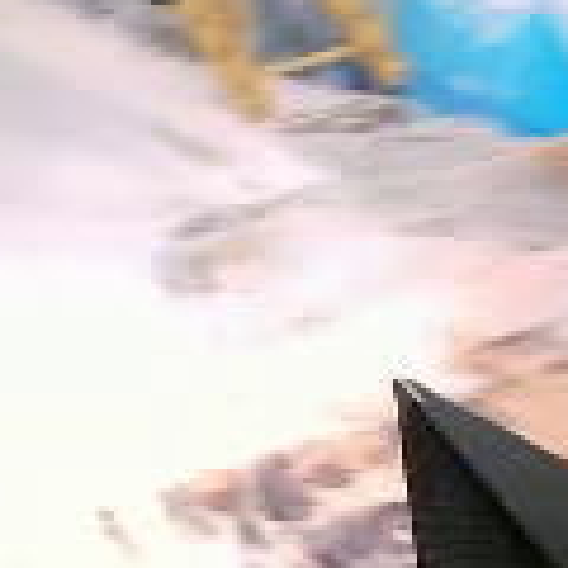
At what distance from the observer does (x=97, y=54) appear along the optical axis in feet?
2.596

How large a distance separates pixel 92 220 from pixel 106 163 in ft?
0.173

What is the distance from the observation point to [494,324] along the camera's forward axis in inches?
25.21

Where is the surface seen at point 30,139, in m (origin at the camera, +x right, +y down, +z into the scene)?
(-0.173, -0.099, 0.729)

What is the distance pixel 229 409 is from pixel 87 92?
0.287m

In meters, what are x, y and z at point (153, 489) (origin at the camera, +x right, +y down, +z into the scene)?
(-0.068, 0.108, 0.562)

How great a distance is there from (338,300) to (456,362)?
7.7cm

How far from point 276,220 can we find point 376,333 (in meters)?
0.106

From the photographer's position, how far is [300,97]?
30.30 inches

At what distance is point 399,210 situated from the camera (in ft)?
2.295

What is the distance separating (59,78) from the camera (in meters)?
0.771

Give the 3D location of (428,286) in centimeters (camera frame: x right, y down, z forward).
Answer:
(8.5, 0.1, 65.8)

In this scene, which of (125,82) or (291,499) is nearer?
(291,499)

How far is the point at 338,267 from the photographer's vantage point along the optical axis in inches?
26.16

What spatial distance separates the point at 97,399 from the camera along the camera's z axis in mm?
596

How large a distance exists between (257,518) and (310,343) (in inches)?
4.51

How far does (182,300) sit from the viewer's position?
0.641m

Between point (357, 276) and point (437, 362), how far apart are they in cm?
7.6

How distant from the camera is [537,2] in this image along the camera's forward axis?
0.853 meters
